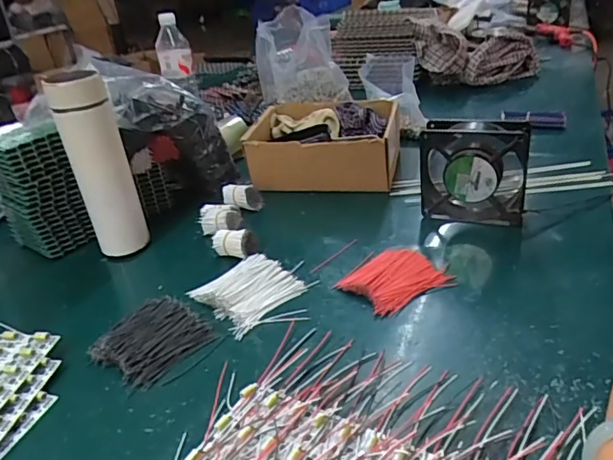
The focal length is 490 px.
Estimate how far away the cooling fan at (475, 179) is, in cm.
59.7
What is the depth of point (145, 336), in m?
0.47
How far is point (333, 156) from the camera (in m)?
0.73
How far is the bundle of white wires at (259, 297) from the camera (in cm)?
54.2
